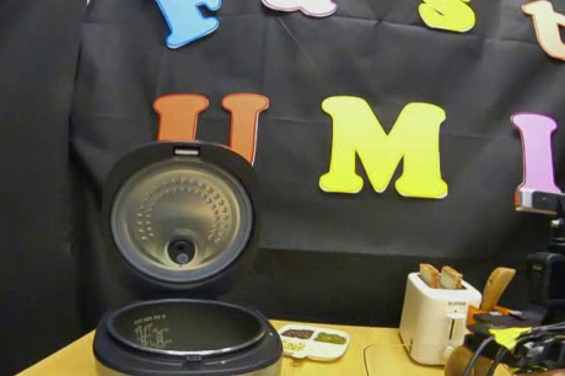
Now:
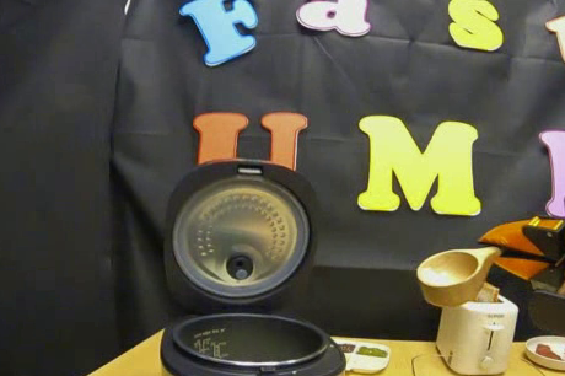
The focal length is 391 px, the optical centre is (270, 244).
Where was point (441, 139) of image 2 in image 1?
[407, 120]
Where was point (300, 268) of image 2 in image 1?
[244, 252]
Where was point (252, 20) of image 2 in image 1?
[215, 2]
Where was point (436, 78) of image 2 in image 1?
[404, 58]
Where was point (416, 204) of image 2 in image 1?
[380, 186]
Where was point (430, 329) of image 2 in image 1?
[393, 316]
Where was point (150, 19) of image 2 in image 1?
[114, 2]
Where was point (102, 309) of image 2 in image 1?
[61, 295]
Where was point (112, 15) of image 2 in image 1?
[75, 0]
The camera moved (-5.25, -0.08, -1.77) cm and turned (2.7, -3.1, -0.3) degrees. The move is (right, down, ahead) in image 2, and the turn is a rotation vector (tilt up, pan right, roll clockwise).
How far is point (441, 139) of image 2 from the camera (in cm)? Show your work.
Same point in image 1: (407, 120)
Lens distortion: too large to triangulate
Estimated depth ≈ 100.5 cm
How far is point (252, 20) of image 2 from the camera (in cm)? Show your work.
Same point in image 1: (215, 2)
Lens distortion: too large to triangulate
Estimated depth ≈ 104.4 cm
